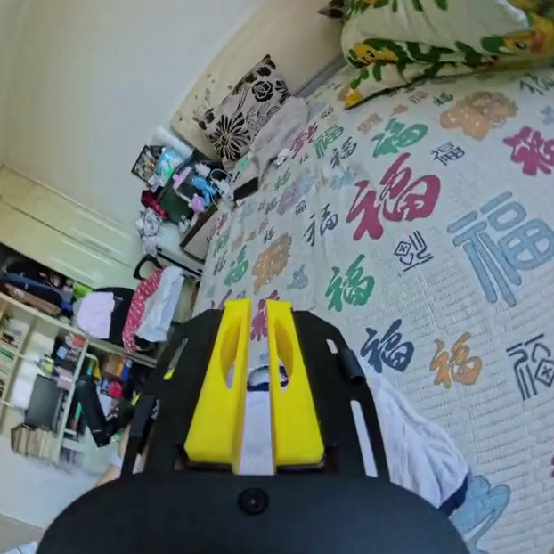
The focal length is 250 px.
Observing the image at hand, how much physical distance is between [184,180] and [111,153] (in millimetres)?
887

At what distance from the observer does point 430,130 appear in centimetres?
43.1

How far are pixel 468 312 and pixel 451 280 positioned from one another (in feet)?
0.170

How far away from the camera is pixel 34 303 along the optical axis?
1.468 meters

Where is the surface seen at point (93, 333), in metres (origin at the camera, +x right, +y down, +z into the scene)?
(-1.192, 0.337, 1.314)

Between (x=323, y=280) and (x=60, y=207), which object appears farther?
(x=60, y=207)

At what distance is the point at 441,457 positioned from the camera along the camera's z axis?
7.42 inches

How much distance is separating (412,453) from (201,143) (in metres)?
1.880

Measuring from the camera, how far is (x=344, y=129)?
28.06 inches

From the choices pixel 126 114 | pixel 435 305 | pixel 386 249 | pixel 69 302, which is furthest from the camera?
pixel 69 302

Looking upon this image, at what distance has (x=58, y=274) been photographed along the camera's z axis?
5.929 ft

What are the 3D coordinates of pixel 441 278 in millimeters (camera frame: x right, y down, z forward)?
(220, -4, 297)

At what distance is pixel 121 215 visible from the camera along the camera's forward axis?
2.234 meters

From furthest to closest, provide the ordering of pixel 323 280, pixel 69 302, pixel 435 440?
pixel 69 302 > pixel 323 280 > pixel 435 440

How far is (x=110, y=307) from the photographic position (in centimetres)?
147.8

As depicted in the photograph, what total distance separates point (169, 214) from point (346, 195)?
5.247 ft

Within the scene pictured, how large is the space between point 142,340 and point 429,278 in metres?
1.417

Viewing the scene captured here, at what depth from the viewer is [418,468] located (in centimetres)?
19.9

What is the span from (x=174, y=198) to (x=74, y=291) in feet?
4.323

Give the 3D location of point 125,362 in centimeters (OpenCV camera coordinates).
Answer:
(-131.4, 70.9, 181.8)

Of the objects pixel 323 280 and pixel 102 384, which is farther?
pixel 102 384

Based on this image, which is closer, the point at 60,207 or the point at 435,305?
the point at 435,305

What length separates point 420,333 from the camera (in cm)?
28.4
